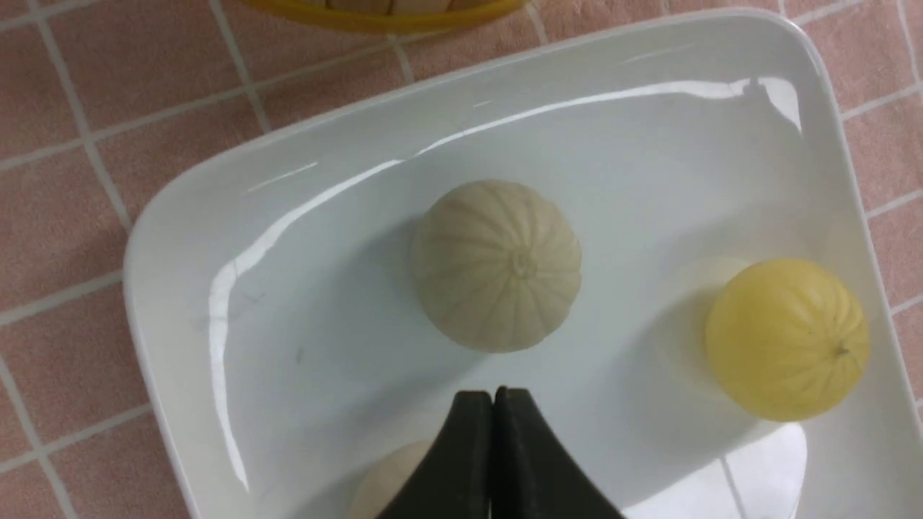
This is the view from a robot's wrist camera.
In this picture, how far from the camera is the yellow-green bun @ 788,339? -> 8.0 in
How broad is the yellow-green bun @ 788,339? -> 2.0 in
